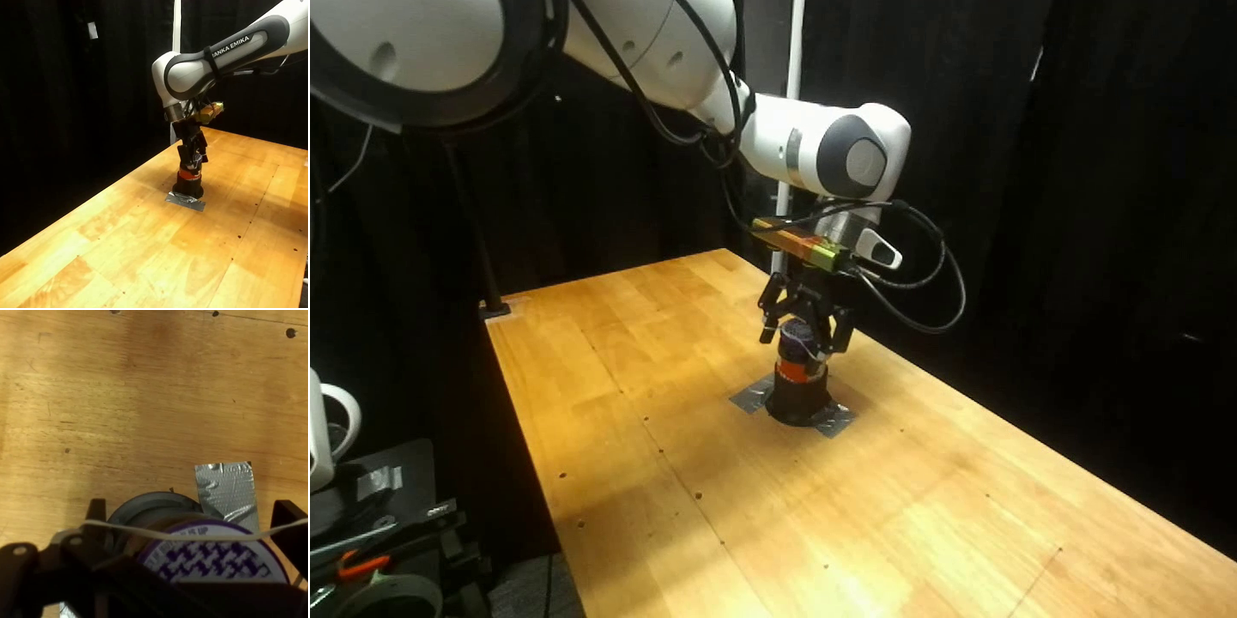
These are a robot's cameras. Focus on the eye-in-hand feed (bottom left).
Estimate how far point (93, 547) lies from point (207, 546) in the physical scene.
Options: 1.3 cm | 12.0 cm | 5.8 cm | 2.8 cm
5.8 cm
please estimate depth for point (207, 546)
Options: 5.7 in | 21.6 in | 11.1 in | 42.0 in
5.7 in
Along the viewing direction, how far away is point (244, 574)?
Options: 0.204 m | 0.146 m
0.146 m
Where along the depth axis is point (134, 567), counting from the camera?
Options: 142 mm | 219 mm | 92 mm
92 mm
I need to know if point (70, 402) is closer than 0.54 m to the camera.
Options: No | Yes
Yes
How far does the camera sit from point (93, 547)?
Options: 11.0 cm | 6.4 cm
11.0 cm
